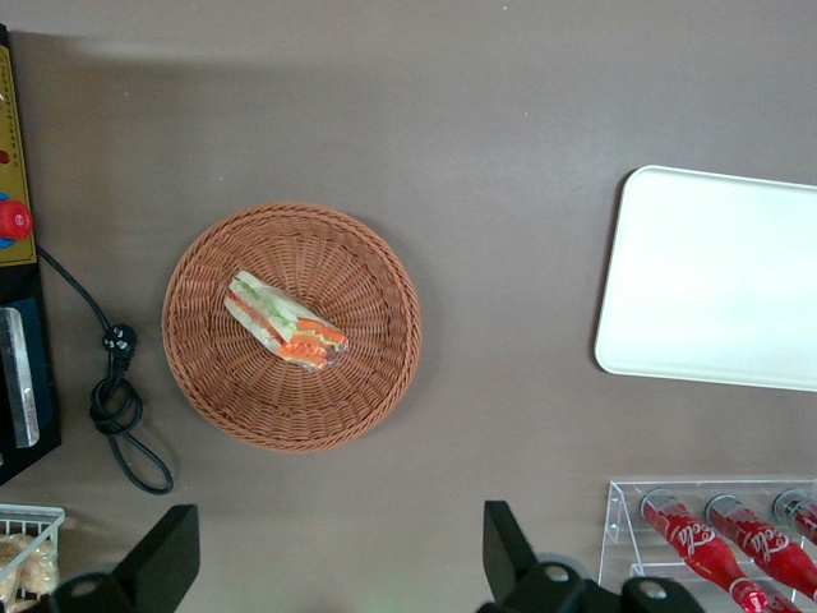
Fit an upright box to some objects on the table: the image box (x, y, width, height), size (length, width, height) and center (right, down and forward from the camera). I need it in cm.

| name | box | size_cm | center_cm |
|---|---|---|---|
| black power cord | [37, 245, 137, 251] | [31.2, 8.1, 4.0] | [-35.2, 7.8, 59.3] |

